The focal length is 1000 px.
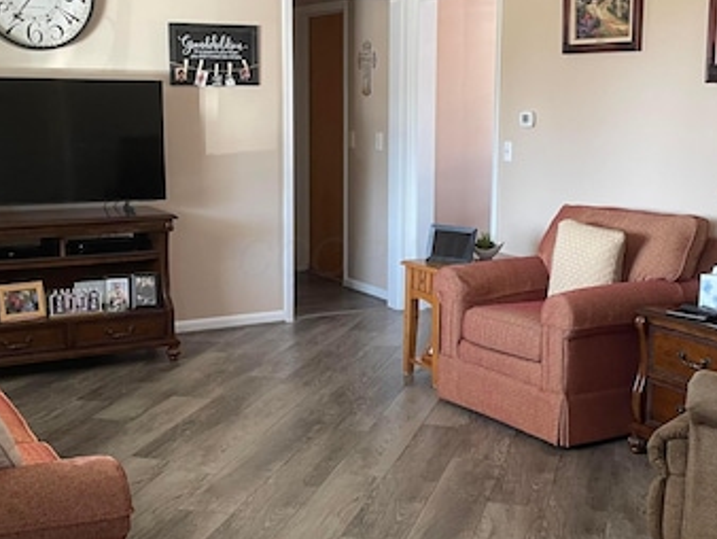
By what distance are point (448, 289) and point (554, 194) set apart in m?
1.21

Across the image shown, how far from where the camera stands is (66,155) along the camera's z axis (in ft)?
16.6

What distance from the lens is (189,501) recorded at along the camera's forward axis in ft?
11.3

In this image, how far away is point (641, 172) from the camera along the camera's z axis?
4783mm

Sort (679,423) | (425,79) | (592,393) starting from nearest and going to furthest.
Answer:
(679,423) < (592,393) < (425,79)

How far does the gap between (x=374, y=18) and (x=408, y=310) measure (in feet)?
8.19

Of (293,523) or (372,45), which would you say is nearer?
(293,523)

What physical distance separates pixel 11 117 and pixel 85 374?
132 centimetres

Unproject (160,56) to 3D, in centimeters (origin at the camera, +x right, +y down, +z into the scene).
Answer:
(-110, -118, 553)

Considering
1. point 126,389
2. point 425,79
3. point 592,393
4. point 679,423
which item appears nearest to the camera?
point 679,423

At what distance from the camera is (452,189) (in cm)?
678

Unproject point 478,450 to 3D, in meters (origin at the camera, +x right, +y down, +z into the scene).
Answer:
(0.48, 0.72, 3.97)

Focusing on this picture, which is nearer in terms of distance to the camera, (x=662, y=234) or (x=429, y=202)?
(x=662, y=234)

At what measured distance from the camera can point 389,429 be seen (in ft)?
13.8

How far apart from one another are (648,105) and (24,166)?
3.05 m

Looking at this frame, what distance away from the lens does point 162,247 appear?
205 inches

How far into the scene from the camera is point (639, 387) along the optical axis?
3941mm

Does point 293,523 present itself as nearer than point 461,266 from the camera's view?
Yes

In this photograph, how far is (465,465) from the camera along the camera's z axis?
381 cm

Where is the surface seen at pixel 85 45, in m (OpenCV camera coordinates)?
(-1.46, -1.20, 5.33)

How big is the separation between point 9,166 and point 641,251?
120 inches

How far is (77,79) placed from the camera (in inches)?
201

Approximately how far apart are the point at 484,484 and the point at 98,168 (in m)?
2.69
